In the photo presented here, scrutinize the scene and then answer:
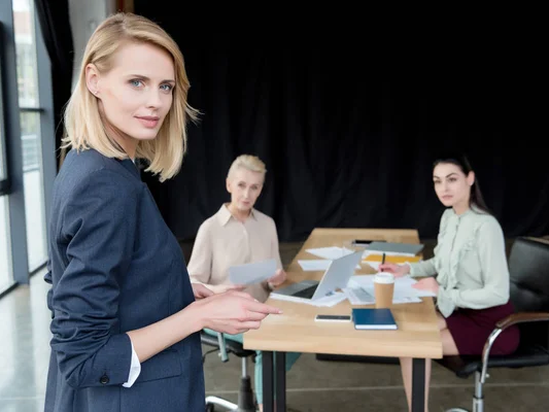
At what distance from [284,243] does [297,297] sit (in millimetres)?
5040

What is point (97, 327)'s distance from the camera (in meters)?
0.98

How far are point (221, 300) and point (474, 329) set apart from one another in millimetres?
1851

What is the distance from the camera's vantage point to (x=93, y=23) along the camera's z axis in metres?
6.24

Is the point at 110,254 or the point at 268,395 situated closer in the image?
the point at 110,254

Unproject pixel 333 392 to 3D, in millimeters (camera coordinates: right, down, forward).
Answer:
(310, 988, 3332)

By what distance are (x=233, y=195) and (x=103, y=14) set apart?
155 inches

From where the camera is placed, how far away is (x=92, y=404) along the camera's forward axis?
109cm

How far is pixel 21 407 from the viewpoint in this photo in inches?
125

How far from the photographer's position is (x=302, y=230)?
7.61 metres

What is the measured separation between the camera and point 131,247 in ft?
3.31

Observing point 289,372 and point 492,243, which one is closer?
point 492,243

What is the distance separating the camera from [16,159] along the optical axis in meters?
5.23

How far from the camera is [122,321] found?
3.46ft

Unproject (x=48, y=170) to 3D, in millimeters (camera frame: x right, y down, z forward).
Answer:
(-2153, -339, 6021)

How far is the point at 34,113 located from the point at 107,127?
526cm

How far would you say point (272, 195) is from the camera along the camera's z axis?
7.54 m

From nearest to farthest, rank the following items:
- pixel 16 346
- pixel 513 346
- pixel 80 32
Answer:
pixel 513 346
pixel 16 346
pixel 80 32

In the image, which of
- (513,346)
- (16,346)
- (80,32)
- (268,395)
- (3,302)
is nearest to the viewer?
(268,395)

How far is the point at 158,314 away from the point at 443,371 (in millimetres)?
2875

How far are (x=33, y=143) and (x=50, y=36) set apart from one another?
3.67 ft

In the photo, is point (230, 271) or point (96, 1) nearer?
point (230, 271)

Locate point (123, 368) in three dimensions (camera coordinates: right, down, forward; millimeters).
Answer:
(-245, 262, 1020)
